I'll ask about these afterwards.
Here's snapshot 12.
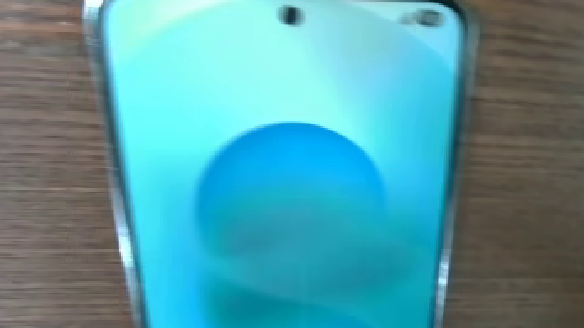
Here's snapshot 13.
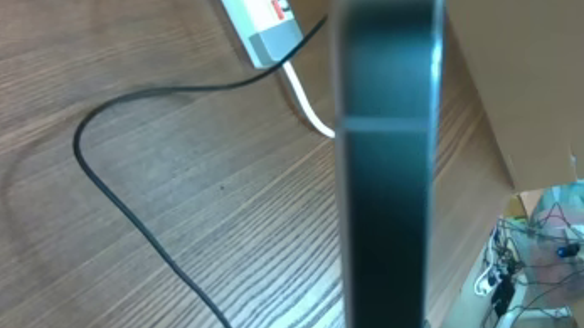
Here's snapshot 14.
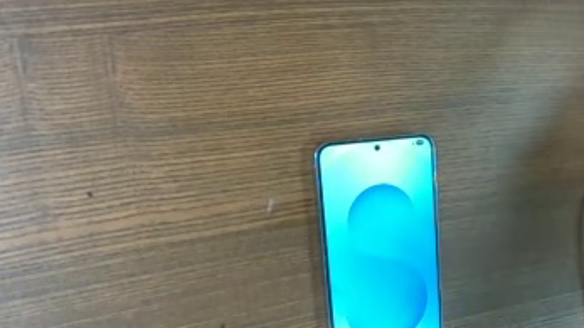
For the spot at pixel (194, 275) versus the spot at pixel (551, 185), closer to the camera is the spot at pixel (194, 275).
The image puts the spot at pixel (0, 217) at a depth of 11 inches.
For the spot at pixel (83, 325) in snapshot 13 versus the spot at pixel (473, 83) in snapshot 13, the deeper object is the spot at pixel (473, 83) in snapshot 13.
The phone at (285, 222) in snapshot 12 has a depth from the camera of 5 inches.
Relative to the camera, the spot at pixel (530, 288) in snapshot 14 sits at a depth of 13 inches.
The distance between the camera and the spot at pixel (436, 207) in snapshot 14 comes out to 12 inches.
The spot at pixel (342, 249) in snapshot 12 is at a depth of 5 inches.
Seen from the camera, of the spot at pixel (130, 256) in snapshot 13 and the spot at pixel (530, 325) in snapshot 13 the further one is the spot at pixel (530, 325) in snapshot 13.
